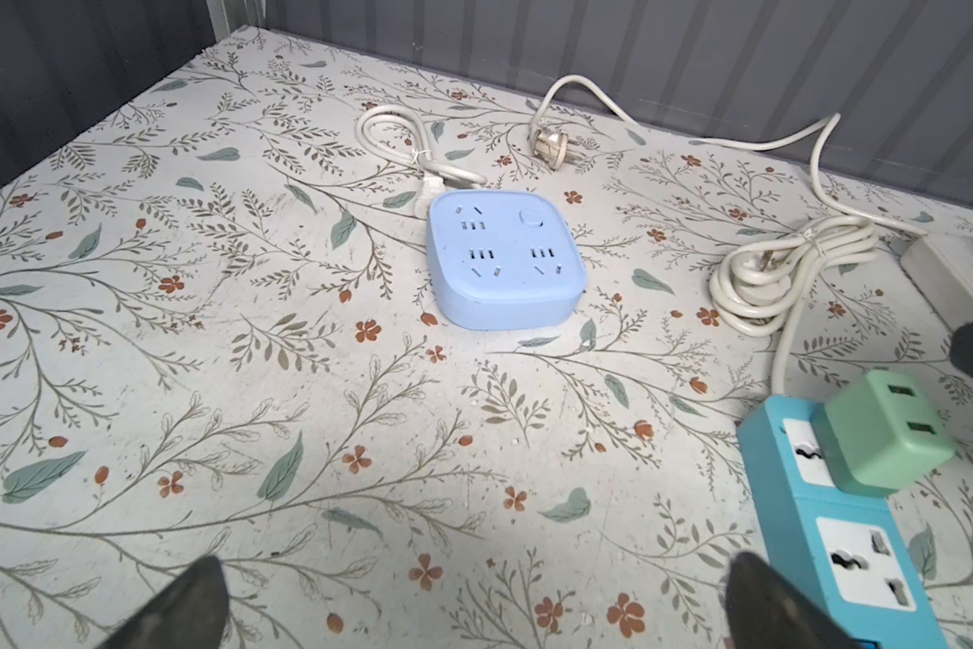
Would a gripper moving from the green plug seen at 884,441 to the light-blue square socket block seen at 506,264 need to go rightward in the frame?
no
Which direction should the light-blue square socket block seen at 506,264 be nudged, left or right, to bring it sideways toward the blue power strip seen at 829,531 in the picture?
right
To put the blue power strip dead centre, is aiming the camera a bit more to the left the correct fix?
no
Calling sorted(objects, key=lambda o: o.y) on pixel coordinates with y pointing down, which is last, the light-blue square socket block seen at 506,264 or the blue power strip?
the blue power strip
If someone blew on the green plug from the side facing away from the middle of the photo, which way would it drift in the image, right or left?
left
